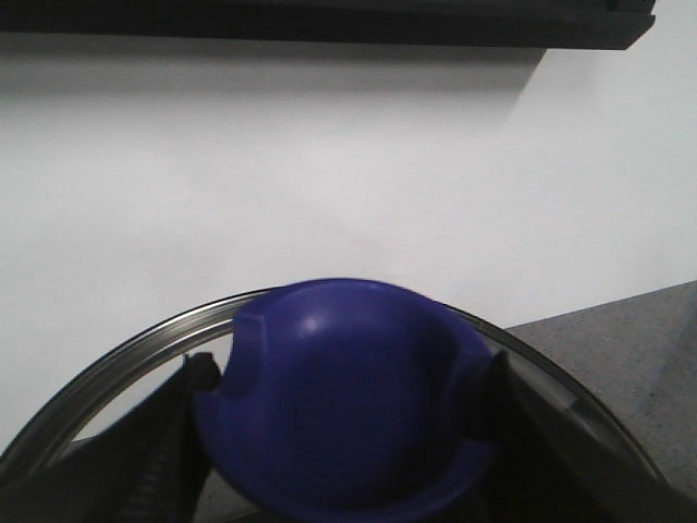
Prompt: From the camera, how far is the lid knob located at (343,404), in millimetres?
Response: The depth of the lid knob located at (343,404) is 113mm.

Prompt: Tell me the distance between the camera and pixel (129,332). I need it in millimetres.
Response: As far as I can tell, pixel (129,332) is 367mm from the camera.

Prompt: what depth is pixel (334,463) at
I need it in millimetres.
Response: The z-distance from the camera to pixel (334,463) is 103mm.

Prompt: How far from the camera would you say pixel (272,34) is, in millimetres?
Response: The camera sees pixel (272,34) at a depth of 248mm.

